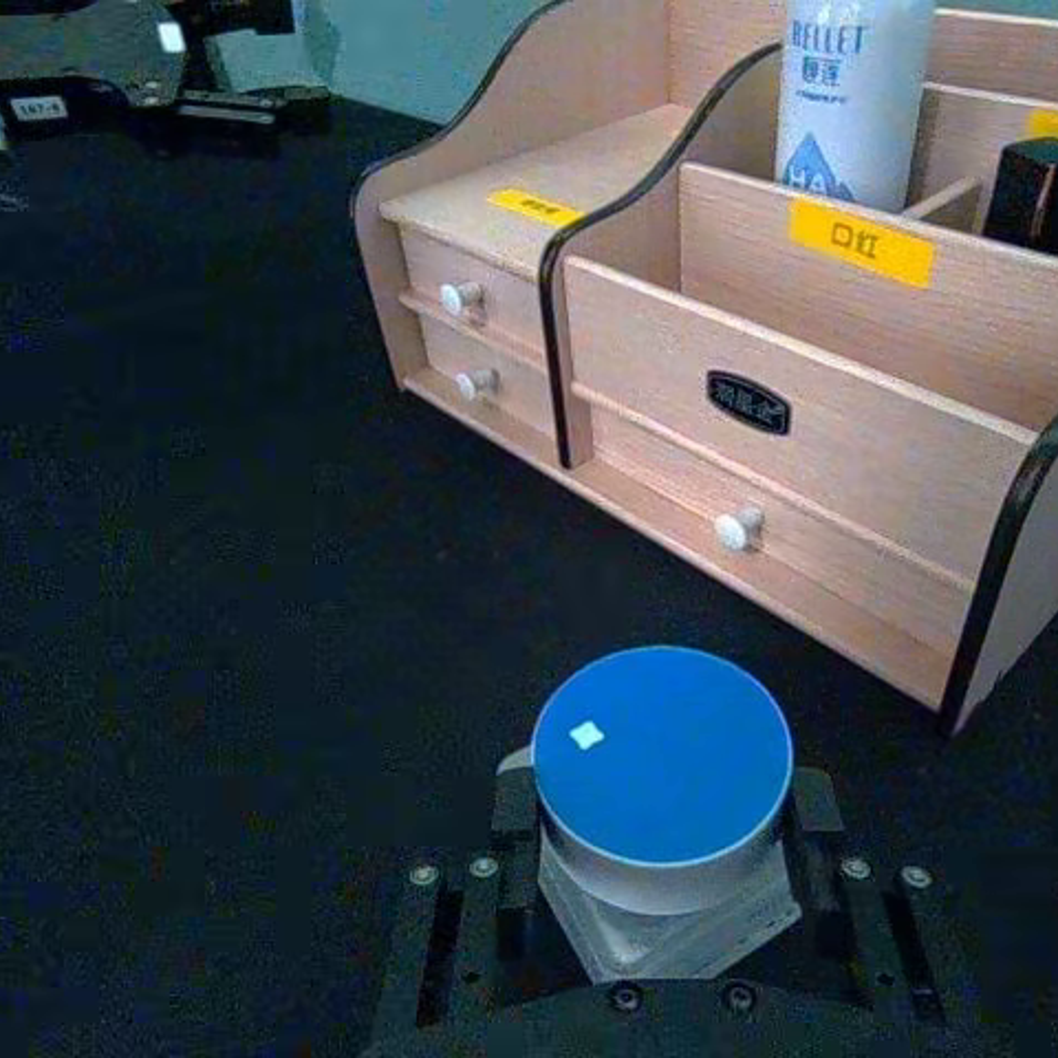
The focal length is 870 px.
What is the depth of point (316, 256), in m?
0.512
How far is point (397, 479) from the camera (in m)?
0.343
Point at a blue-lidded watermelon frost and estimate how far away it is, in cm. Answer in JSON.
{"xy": [660, 794], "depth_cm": 14.8}
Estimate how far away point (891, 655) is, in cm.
25.3
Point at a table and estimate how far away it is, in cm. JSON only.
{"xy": [190, 554], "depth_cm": 31.6}
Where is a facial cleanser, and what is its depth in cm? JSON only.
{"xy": [851, 89], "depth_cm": 25.7}
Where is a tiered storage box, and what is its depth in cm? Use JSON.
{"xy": [847, 419], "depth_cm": 22.6}
